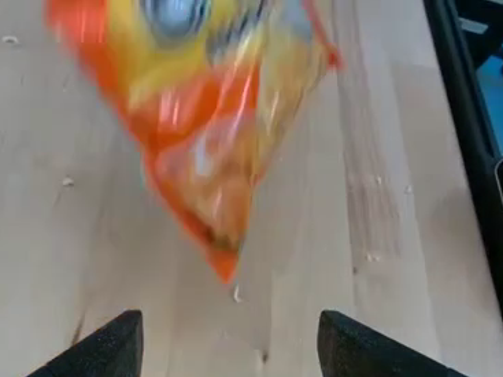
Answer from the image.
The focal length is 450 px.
[request] To point directly at the orange-and-yellow ramen packet, which way does the arm need to shift in the wrist camera view, upward or downward?
[reply] up
[request] Measure the sideways offset of the orange-and-yellow ramen packet from the jaws. (in millimeters) Number only. Count right as positive.
[reply] -4
[request] Can you tell how far the orange-and-yellow ramen packet is from the camera? (in millimeters) Number only.
[reply] 141
